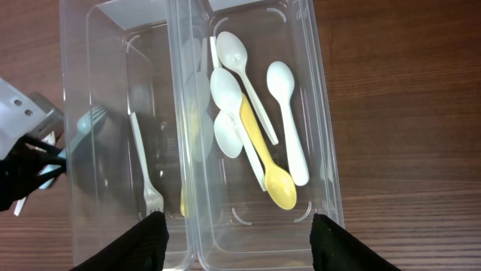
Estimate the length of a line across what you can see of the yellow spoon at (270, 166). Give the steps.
True size ≈ 13.7 cm
Edge pixels: (241, 107), (291, 208)
Size in the image = √((291 - 241)² + (208 - 107)²) = 113 px
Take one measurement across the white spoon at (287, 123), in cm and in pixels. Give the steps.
True size ≈ 15.7 cm
Edge pixels: (277, 61), (298, 185)
Size in the image = √((298 - 277)² + (185 - 61)²) = 126 px
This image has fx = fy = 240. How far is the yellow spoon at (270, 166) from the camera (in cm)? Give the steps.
Depth = focal length · true size / size in the image = 240 · 13.7 / 113 = 29.1 cm
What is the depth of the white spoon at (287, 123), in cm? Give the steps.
Depth = focal length · true size / size in the image = 240 · 15.7 / 126 = 29.9 cm
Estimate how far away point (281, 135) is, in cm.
31.4
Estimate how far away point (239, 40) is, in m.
0.33
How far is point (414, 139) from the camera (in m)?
0.29
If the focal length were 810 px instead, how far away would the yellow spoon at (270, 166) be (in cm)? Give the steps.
Depth = focal length · true size / size in the image = 810 · 13.7 / 113 = 98.2 cm
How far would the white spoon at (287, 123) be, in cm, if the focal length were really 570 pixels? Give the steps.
Depth = focal length · true size / size in the image = 570 · 15.7 / 126 = 71.0 cm
